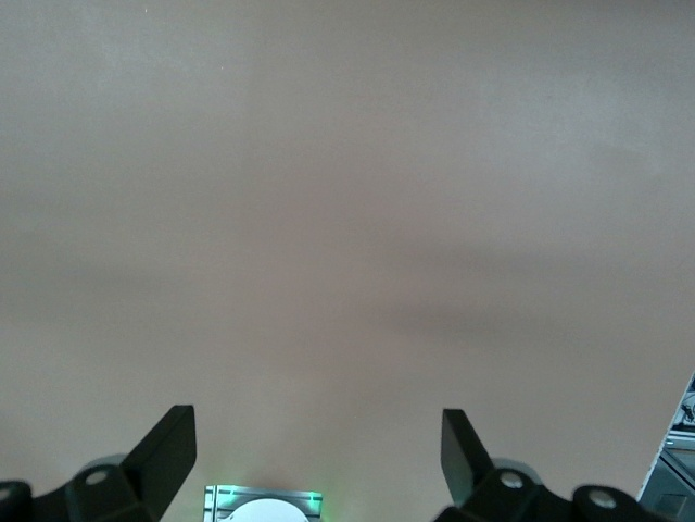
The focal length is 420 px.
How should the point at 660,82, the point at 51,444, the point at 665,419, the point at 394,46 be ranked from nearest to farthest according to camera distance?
the point at 394,46
the point at 660,82
the point at 51,444
the point at 665,419

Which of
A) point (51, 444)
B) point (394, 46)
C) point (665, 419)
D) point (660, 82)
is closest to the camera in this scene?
point (394, 46)

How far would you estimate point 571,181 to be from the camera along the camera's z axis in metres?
0.583

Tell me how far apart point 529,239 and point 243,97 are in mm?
435

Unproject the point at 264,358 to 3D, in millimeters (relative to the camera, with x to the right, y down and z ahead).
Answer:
(-128, 143, 629)

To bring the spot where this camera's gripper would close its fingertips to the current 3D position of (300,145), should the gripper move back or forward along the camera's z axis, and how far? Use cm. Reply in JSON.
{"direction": "forward", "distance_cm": 38.0}

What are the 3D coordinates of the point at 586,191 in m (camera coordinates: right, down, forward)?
(0.334, -0.100, 0.589)

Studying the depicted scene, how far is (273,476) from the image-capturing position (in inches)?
27.33

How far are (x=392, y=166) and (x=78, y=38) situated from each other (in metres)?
0.407

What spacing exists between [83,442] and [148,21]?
2.014 feet

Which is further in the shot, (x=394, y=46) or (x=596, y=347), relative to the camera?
(x=596, y=347)

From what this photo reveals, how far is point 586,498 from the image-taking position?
96 mm

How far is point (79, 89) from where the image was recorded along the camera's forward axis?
0.507 m

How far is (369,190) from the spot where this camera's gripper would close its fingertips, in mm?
434

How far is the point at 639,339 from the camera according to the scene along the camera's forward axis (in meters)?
0.666

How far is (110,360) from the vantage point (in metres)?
0.614

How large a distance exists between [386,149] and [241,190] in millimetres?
198

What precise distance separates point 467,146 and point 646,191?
0.904ft

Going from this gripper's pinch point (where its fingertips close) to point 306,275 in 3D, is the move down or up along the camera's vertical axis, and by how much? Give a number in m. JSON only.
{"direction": "up", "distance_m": 0.041}

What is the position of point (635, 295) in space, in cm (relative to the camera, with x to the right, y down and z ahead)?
(44.1, 5.0, 64.3)

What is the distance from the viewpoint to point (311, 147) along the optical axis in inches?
21.46

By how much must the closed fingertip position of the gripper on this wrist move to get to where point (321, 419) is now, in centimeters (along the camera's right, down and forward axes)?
(-3.4, 18.9, 50.4)

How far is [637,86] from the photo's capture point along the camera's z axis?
552mm

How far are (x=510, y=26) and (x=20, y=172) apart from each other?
25.45 inches

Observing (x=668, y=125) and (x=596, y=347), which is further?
(x=596, y=347)

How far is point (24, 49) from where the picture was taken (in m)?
0.491

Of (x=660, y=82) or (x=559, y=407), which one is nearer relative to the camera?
(x=660, y=82)
